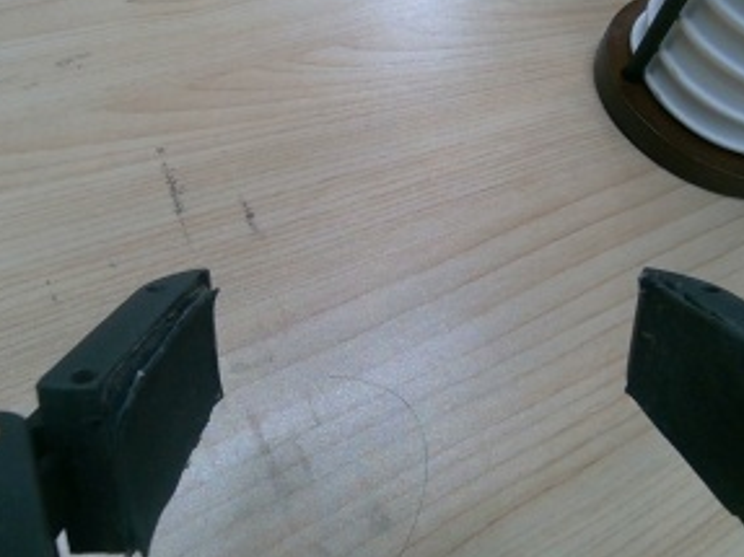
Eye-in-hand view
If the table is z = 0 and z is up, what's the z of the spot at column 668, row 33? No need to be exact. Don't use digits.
Three centimetres.
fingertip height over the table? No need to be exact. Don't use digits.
Six centimetres.
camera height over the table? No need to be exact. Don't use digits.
Sixteen centimetres.
